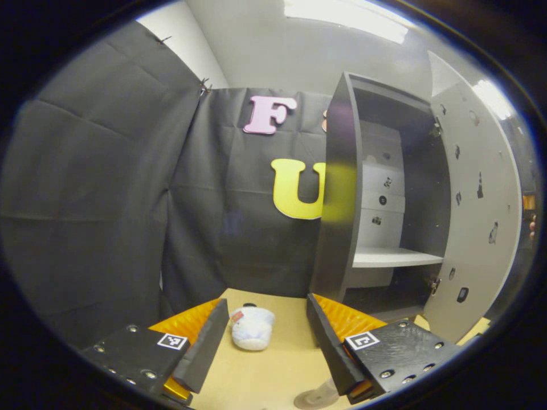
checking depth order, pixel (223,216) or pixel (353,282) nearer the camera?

pixel (353,282)

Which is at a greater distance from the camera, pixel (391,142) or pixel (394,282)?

pixel (391,142)

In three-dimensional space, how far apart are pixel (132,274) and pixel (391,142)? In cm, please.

143.1

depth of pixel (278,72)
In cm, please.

194.6

